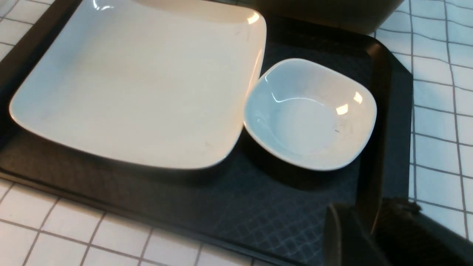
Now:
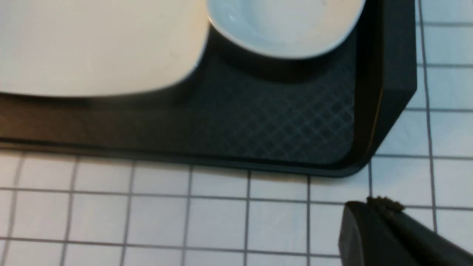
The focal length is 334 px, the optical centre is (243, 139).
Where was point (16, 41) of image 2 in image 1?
[82, 108]
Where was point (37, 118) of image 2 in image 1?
[80, 173]
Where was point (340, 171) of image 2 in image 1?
out of view
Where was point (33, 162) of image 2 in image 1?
[63, 210]
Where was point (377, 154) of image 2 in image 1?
out of view
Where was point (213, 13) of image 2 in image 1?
[247, 118]
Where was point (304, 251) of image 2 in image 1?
out of view
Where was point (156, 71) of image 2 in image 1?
[191, 155]
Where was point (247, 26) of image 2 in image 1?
[273, 136]
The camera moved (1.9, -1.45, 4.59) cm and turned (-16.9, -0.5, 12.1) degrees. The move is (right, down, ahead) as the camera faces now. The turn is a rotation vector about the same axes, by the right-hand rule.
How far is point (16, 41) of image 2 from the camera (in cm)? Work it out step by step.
In image 1: (82, 108)
Lens distortion: small
Without the rotation = (82, 108) rotated by (16.9, 0.5, -12.1) degrees = (63, 41)
Disparity in x = 63 - 16 = 47 px
Pixels from centre = 63 - 243 = -180 px
Depth = (focal length × move right - pixels from centre × move ahead) / disparity = (334 × 1.9 - (-180) × 4.59) / 47 = (634.6 - (-826.2)) / 47 = 1460.8 / 47 = 31.1 cm
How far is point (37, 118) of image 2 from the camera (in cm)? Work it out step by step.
In image 1: (80, 173)
Lens distortion: small
Without the rotation = (80, 173) rotated by (16.9, 0.5, -12.1) degrees = (84, 108)
Disparity in x = 84 - 37 = 47 px
Pixels from centre = 84 - 243 = -159 px
Depth = (focal length × move right - pixels from centre × move ahead) / disparity = (334 × 1.9 - (-159) × 4.59) / 47 = (634.6 - (-729.81)) / 47 = 1364.41 / 47 = 29.0 cm
